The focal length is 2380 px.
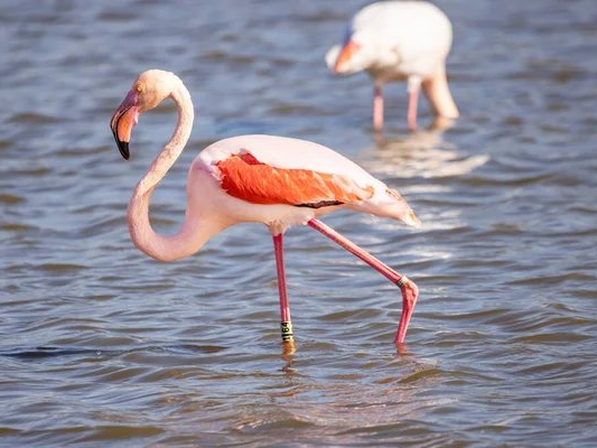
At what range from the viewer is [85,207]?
59.6ft

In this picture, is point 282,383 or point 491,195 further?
point 491,195

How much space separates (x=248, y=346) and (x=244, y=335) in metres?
0.39

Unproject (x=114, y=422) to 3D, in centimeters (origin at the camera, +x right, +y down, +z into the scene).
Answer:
(-81, 87, 1043)

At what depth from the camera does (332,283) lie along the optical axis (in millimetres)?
14844

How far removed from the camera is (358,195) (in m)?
11.9

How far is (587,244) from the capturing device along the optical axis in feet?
52.0

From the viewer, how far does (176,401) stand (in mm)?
10991

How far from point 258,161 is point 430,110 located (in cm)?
1278

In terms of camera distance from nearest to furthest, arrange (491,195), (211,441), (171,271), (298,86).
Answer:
1. (211,441)
2. (171,271)
3. (491,195)
4. (298,86)

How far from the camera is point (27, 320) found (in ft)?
44.2

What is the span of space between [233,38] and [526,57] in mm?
4019

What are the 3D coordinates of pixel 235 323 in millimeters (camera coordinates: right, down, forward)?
(-354, 559, 13406)

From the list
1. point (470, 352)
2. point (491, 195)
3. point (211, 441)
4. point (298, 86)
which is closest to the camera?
point (211, 441)

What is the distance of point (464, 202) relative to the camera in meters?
18.2

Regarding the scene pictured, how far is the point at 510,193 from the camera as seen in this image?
18518 millimetres

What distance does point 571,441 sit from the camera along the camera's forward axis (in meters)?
9.80

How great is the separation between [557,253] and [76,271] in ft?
10.3

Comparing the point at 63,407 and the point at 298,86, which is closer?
the point at 63,407

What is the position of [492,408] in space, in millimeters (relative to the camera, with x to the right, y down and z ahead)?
(861, 819, 10564)

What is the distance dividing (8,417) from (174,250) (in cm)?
166

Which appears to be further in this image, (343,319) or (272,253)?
(272,253)

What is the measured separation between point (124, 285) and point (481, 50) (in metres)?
14.5
